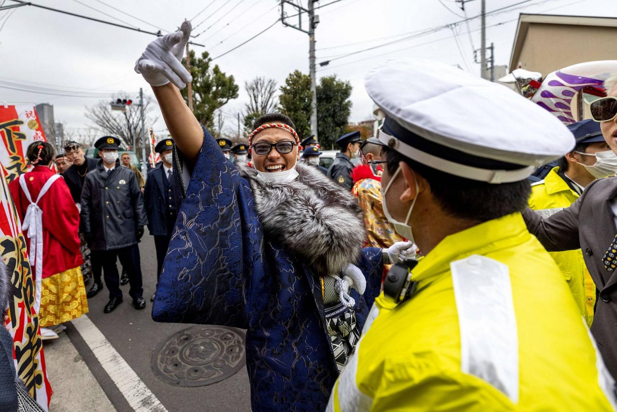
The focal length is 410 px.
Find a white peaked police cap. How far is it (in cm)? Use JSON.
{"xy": [462, 122], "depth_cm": 59.3}
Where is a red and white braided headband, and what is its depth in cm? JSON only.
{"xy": [273, 125], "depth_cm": 133.5}
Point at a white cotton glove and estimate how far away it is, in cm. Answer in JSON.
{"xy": [166, 59], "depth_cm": 89.9}
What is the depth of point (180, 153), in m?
1.009
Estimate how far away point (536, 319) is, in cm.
57.0
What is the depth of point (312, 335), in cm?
109.6
